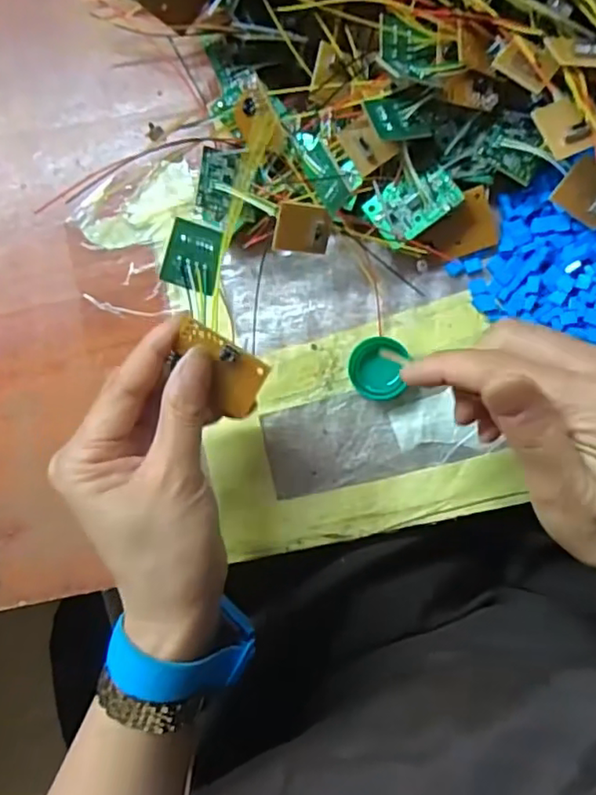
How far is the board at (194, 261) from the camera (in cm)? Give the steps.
Edges: (202, 224), (184, 289)
Actual size ≈ 2.9 cm
Size in pixels = √((202 − 184)² + (289 − 224)²) = 67 px
Focal length ≈ 610 px
Depth = focal length × actual size / size in pixels = 610 × 2.9 / 67 = 26.4 cm
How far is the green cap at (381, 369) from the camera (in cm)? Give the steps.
Edges: (378, 336), (378, 401)
Actual size ≈ 3.4 cm
Size in pixels = 401 − 336 = 65 px
Depth = focal length × actual size / size in pixels = 610 × 3.4 / 65 = 31.9 cm
